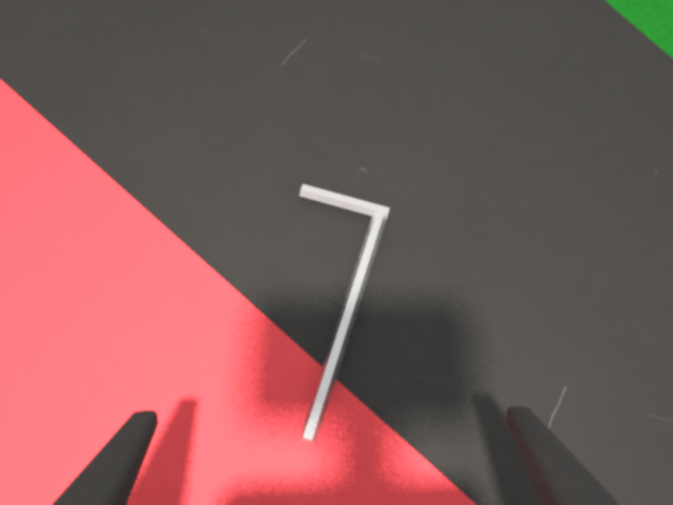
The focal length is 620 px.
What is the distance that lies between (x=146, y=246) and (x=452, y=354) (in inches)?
4.22

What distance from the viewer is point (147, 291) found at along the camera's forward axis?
200 mm

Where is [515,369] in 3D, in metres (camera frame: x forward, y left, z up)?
(0.193, -0.056, -0.037)

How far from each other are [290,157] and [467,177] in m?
0.07

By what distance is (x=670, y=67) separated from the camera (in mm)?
276

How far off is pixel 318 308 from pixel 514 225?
0.260 ft

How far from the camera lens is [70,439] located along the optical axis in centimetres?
17.3

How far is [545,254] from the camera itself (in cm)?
21.8

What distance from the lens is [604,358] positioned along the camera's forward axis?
7.78 inches

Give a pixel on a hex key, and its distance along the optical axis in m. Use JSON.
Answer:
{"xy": [348, 304], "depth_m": 0.197}

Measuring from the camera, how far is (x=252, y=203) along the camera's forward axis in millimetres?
222

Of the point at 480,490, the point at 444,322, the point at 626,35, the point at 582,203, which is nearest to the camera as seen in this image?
the point at 480,490

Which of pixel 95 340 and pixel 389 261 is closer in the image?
pixel 95 340

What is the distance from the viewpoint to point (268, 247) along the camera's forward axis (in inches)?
8.35

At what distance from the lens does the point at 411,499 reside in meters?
0.17

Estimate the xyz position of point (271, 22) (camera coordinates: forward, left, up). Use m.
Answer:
(0.276, 0.029, 0.103)

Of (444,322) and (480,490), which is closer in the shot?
(480,490)

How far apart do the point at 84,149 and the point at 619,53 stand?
233mm
